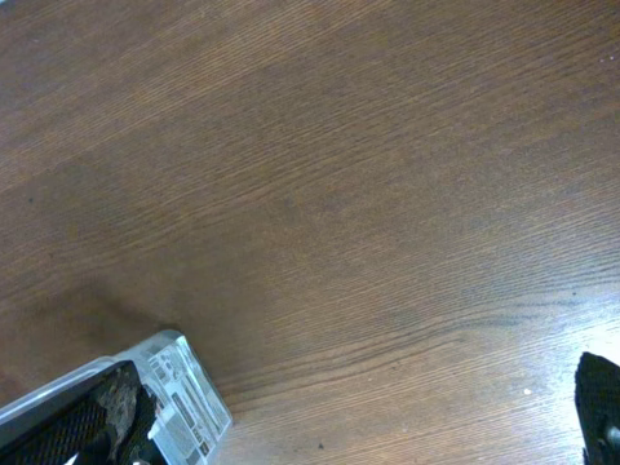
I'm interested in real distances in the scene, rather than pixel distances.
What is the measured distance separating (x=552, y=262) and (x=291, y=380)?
24.4cm

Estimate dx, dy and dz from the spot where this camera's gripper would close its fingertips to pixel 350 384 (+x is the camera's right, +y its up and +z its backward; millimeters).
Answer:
(29, -100, -275)

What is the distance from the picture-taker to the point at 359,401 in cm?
37.0

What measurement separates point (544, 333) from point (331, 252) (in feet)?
0.62

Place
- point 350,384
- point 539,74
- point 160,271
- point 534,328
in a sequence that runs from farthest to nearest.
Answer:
point 160,271, point 350,384, point 534,328, point 539,74

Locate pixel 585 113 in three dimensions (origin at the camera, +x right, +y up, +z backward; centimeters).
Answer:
(21.0, 9.1, -30.1)

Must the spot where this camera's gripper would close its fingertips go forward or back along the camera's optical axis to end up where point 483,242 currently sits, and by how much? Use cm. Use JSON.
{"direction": "forward", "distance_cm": 23.4}

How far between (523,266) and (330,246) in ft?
0.52

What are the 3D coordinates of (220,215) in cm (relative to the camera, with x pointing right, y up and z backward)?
(-7.7, 1.5, -37.4)

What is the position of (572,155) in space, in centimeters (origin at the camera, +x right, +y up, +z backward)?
(20.3, 5.9, -30.7)

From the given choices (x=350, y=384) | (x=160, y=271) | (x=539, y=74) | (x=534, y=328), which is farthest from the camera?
(x=160, y=271)

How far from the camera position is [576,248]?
0.31m

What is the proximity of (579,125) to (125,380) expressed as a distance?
0.34 metres

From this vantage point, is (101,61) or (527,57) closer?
(527,57)

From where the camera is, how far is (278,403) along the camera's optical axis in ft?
1.27

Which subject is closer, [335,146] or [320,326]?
[335,146]

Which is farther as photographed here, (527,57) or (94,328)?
(94,328)

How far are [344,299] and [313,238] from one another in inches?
2.31

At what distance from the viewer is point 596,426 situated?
7.8cm

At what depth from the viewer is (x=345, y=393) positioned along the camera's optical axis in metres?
0.37

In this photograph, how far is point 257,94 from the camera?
35.3 cm

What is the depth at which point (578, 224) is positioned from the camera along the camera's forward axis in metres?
0.31

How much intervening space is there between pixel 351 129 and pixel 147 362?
0.24 m

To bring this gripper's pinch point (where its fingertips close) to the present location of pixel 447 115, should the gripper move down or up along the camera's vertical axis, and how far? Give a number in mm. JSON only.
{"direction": "up", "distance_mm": 127}

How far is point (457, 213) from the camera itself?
1.085ft

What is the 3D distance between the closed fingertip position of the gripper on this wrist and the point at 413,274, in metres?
0.26

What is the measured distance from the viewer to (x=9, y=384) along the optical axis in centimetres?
44.5
